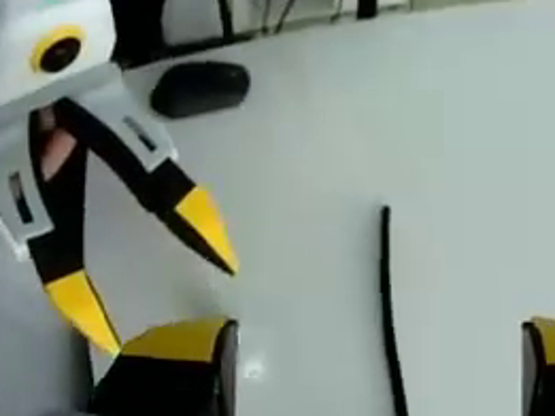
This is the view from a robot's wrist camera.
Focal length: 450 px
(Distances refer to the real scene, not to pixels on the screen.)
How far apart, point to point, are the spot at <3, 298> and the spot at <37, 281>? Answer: Approx. 0.035 m.
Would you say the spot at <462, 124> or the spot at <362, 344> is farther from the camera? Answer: The spot at <462, 124>.
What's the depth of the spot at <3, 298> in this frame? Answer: Approx. 0.262 m.
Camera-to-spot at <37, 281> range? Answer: Approx. 0.295 m.
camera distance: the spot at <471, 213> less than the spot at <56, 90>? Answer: No.
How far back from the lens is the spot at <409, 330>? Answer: Approx. 0.273 m.
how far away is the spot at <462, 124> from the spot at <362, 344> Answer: Approx. 0.231 m.
